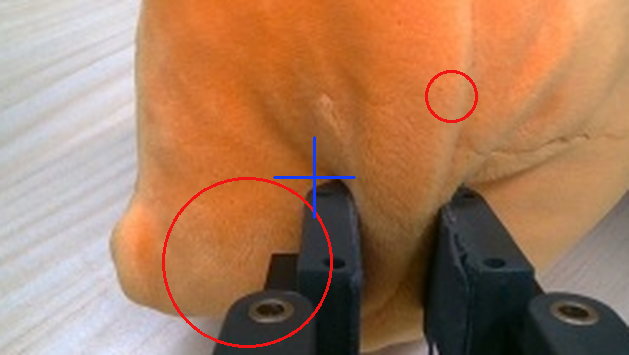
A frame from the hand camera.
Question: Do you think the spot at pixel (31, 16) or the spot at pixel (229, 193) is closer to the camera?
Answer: the spot at pixel (229, 193)

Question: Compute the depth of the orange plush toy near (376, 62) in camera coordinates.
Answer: 9.9cm

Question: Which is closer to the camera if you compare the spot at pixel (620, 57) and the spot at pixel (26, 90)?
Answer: the spot at pixel (620, 57)

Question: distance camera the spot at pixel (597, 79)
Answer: 11.3cm

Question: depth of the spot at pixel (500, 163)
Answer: 9.7cm

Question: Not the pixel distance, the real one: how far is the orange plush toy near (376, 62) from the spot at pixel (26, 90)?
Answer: 16.6cm

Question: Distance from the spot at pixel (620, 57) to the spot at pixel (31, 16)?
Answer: 23.1cm

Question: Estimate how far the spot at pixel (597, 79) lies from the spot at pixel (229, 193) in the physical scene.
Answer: 7.9cm

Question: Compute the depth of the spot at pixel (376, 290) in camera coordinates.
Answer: 9.9cm

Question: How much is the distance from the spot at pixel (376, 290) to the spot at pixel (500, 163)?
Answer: 3.2cm

